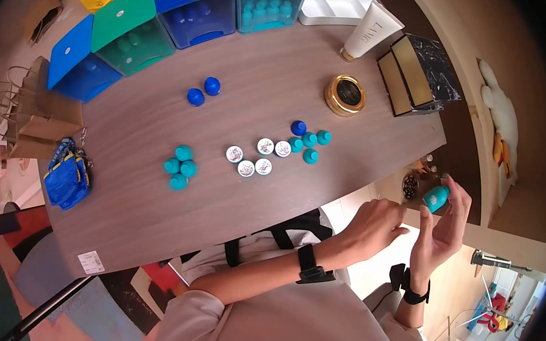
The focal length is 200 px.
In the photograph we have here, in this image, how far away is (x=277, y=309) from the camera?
0.946ft

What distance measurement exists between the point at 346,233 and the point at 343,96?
224mm

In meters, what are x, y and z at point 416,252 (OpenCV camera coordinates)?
(0.204, 0.111, 0.214)

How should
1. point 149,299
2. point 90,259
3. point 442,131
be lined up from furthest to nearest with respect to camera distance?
1. point 149,299
2. point 442,131
3. point 90,259

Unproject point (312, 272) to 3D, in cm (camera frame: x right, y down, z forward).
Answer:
(5.9, 14.2, 25.8)

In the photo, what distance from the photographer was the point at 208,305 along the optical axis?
244mm

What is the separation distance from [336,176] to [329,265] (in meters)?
0.16

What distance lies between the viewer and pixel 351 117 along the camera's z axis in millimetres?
351

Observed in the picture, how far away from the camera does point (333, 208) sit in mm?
1117

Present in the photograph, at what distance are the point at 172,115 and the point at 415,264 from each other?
455mm

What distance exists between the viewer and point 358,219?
29.6 cm

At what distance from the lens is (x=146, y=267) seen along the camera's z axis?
77.5 cm

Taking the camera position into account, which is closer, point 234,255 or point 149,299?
point 234,255

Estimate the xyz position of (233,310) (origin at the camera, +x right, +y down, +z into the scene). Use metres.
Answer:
(-0.063, 0.237, 0.280)

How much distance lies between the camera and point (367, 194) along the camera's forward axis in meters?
1.10

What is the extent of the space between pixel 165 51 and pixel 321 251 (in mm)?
439

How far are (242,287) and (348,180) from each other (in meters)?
0.26

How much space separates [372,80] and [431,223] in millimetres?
302

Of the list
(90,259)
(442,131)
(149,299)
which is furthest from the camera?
(149,299)

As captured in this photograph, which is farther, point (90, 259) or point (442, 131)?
point (442, 131)

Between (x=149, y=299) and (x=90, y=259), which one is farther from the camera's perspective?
(x=149, y=299)

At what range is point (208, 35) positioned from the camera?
0.30 meters

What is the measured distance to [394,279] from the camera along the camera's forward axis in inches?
11.68
